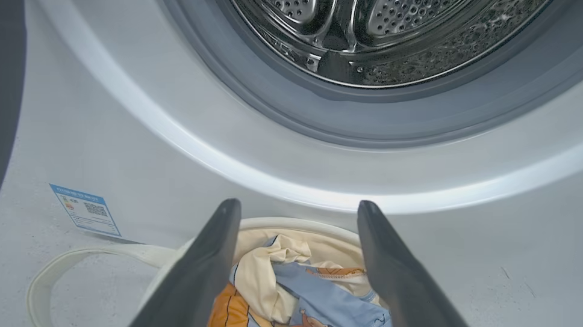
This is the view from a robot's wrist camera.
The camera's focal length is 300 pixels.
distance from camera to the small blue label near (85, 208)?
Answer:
41.3 centimetres or so.
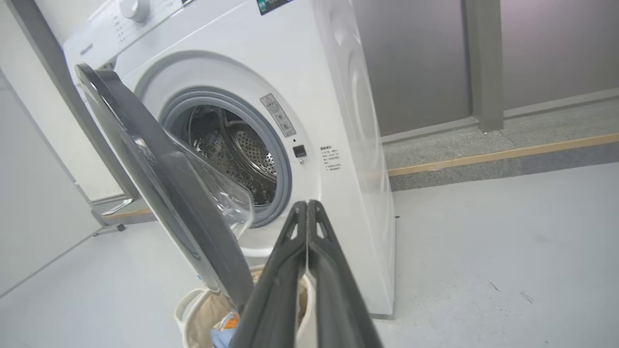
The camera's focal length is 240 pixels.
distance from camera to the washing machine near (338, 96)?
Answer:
39.0 centimetres or so.
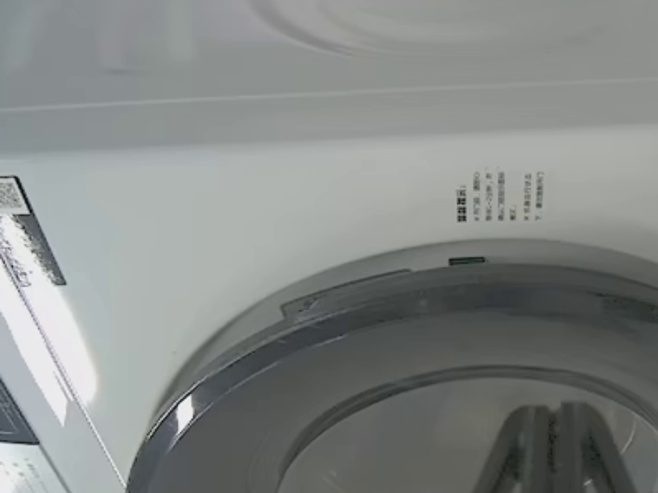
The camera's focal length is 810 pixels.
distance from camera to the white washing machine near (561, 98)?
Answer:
42.2 centimetres or so.
